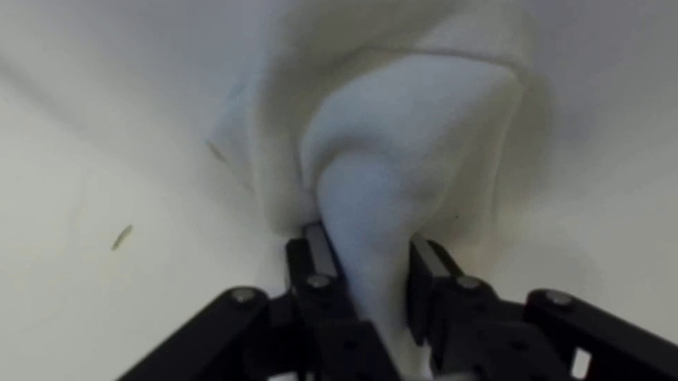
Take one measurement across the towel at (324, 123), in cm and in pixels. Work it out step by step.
Real span ≈ 9.0 cm
Edge pixels: (232, 90), (493, 186)
Apparent span = √((493 − 232)² + (186 − 90)²) = 278 px
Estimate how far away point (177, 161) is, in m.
0.18
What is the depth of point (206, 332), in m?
0.11
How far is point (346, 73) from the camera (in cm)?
14.5
